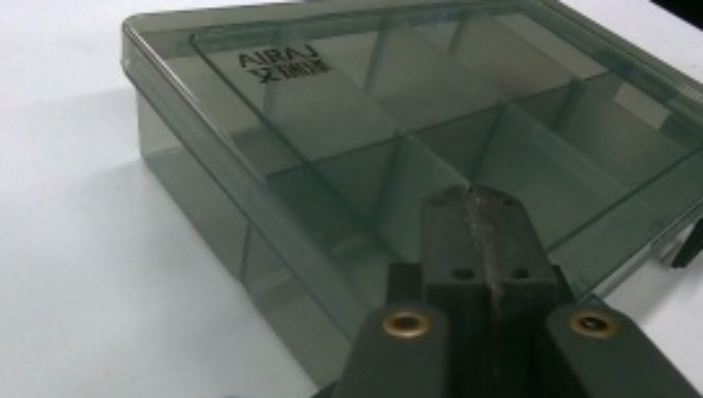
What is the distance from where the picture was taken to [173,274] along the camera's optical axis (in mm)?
157

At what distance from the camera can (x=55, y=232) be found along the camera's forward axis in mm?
159

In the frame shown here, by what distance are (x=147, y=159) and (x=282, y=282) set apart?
0.228ft

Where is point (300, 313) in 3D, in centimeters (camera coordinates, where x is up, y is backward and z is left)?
(-2.8, -14.0, 1.2)

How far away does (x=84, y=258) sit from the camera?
0.155 metres

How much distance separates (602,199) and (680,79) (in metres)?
0.099

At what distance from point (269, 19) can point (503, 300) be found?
13.9cm

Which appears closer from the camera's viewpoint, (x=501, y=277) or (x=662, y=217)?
(x=501, y=277)

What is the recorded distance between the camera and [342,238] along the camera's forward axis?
0.384ft

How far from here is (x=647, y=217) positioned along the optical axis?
0.148 m

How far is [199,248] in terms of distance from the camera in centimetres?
16.6

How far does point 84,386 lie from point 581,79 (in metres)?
0.195

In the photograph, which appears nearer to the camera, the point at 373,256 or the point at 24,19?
the point at 373,256

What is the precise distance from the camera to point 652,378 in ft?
0.190

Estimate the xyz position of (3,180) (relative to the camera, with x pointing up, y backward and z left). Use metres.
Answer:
(0.005, -0.169, 0.097)

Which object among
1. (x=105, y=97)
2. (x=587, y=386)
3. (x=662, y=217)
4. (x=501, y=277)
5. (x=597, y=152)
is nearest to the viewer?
(x=587, y=386)

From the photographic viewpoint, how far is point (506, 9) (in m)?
0.256
